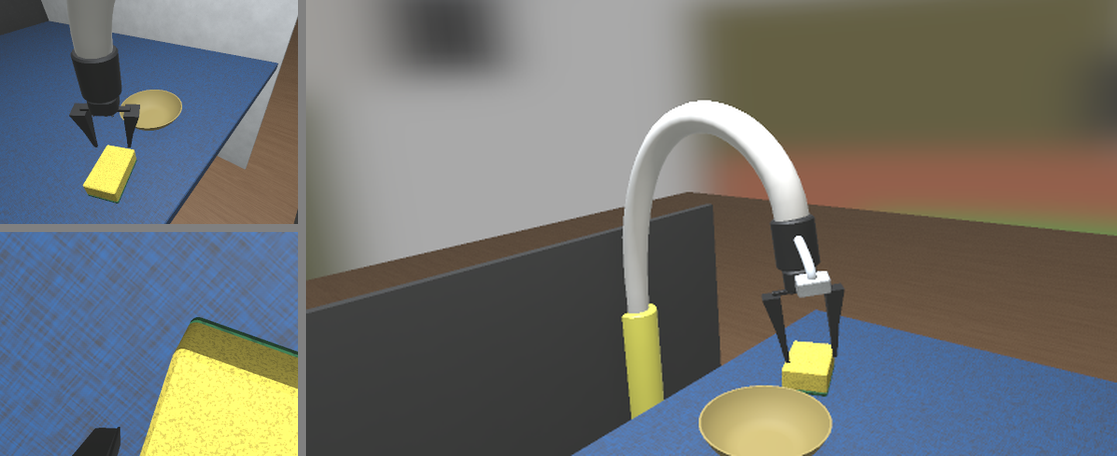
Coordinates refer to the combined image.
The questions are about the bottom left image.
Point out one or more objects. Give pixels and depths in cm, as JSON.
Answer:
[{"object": "sponge", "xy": [251, 430], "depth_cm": 17.6}]

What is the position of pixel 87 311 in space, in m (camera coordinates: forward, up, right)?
(0.219, 0.013, -0.024)

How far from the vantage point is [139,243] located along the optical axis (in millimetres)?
205

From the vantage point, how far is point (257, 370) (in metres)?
0.175

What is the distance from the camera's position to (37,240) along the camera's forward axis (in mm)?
214

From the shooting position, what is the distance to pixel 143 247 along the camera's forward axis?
0.205 m

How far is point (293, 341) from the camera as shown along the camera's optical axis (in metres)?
0.204

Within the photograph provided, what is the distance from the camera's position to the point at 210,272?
0.664 ft

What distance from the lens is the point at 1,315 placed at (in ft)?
0.748

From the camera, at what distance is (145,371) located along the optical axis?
0.728ft
